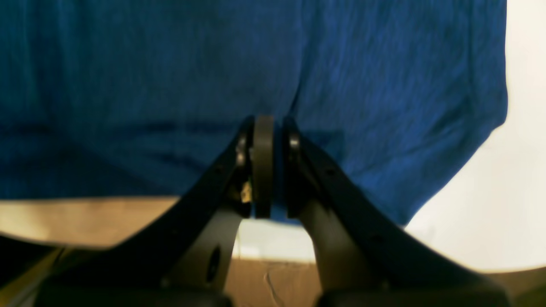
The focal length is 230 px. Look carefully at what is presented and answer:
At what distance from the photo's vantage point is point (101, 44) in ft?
0.444

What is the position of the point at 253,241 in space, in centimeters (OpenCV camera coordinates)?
(-1.5, 6.4, 17.2)

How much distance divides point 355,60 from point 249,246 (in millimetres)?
143

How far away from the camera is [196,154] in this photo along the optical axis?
152 mm

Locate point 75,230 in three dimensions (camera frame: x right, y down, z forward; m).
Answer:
(-0.161, 0.063, 0.189)

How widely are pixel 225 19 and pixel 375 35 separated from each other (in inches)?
3.12

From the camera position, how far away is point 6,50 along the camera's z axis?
0.142 metres

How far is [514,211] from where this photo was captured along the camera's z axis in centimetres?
14.4

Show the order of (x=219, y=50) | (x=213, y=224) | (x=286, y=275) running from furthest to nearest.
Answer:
1. (x=286, y=275)
2. (x=219, y=50)
3. (x=213, y=224)

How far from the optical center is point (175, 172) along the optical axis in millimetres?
159

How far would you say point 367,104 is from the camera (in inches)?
5.21

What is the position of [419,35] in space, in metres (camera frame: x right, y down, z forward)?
(0.076, -0.062, 0.120)

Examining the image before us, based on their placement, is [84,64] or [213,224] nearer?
[213,224]

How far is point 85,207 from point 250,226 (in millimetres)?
129

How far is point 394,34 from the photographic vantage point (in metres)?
0.121

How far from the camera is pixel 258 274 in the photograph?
181 mm

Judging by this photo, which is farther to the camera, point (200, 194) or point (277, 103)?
point (277, 103)

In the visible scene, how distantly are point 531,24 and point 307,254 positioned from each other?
18.3 centimetres

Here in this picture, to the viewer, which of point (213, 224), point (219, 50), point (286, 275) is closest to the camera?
point (213, 224)

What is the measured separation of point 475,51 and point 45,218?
1.040 ft

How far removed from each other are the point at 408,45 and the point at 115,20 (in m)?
0.161

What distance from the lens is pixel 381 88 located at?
12.9cm
